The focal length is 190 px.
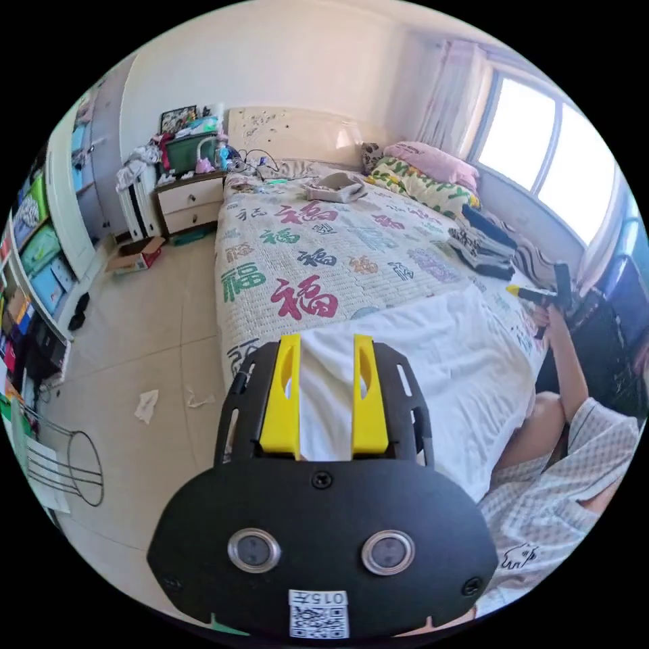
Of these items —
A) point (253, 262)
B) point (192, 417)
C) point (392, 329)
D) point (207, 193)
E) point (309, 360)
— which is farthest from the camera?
point (207, 193)

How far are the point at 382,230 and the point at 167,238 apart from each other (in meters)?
1.624

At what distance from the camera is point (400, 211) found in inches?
30.91

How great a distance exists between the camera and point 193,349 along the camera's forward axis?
0.724 meters

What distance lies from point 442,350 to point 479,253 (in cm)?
51.8

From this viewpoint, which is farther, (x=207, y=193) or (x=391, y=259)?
(x=207, y=193)

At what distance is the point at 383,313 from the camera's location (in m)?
0.333

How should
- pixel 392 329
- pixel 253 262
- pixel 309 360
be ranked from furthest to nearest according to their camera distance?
pixel 253 262
pixel 392 329
pixel 309 360

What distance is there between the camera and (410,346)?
11.77 inches

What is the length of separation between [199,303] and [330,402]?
0.978 metres

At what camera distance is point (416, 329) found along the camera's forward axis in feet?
1.048

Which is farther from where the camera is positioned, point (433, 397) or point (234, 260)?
point (234, 260)

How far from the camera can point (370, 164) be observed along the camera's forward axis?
1.465 metres

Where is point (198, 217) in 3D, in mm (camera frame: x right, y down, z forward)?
(-995, -871, 1102)

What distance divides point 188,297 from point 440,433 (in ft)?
3.938

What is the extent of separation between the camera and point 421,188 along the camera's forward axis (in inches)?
43.02

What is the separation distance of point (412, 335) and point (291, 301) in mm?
219

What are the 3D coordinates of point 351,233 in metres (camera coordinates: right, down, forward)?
(0.072, -0.288, 0.519)

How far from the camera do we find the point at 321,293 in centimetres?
35.2

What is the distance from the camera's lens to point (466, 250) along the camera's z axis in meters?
0.552

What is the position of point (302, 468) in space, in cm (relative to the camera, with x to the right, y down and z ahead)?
(-0.8, 4.2, 4.8)

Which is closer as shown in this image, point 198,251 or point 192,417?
point 192,417

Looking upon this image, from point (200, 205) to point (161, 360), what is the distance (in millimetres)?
1140
